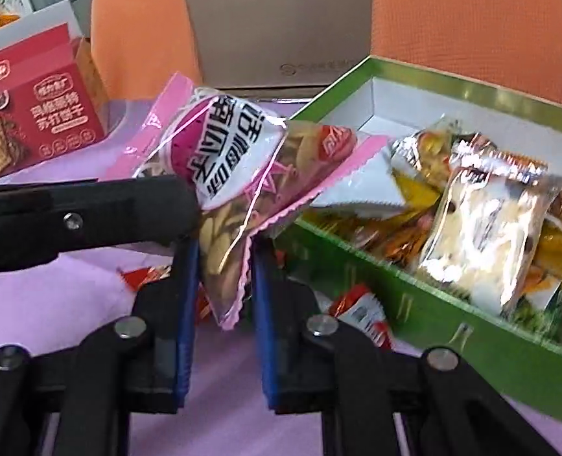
camera to pixel (59,161) distance pls
In inches, please.
Roughly 16.7 inches.
How far is it from pixel (287,340) over to pixel (122,89) in inches?
Best guess: 39.7 inches.
Judging by depth only, is pixel (401,210) nearer to the viewer than pixel (336,123)?
Yes
Could you figure out which of pixel (287,340) and pixel (122,89) is farther away?
Pixel (122,89), I'd say.
